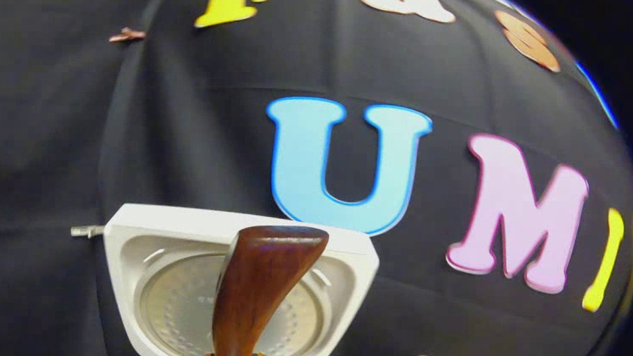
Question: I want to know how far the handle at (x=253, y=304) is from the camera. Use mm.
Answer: 84 millimeters

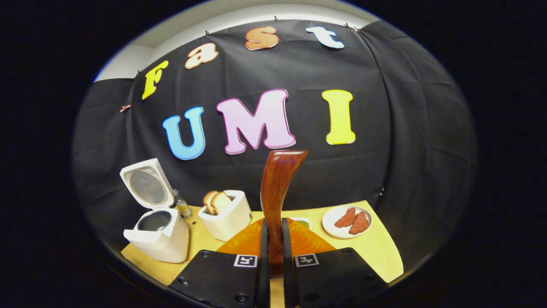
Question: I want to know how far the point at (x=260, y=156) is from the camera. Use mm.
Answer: 660 millimeters

